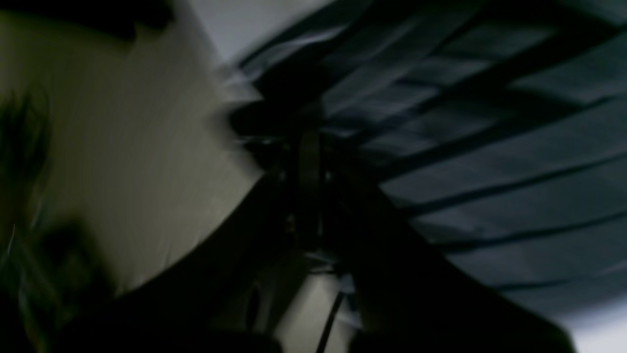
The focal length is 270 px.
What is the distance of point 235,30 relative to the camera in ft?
0.60

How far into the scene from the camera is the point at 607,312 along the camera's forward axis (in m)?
0.16

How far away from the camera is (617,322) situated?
0.531 ft

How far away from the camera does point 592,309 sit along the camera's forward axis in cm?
16.3

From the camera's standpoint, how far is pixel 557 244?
0.16 m

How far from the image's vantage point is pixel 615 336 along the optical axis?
16.5cm

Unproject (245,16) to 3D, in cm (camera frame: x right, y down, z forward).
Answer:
(-4.6, -10.7, 17.8)

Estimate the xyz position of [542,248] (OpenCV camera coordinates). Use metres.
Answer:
(0.137, 0.043, 0.160)

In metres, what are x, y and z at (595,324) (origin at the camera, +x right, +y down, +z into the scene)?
(0.178, 0.094, 0.166)

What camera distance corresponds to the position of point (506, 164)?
0.507 ft

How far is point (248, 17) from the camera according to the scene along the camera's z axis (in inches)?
6.98

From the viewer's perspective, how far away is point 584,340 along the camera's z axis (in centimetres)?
17.0
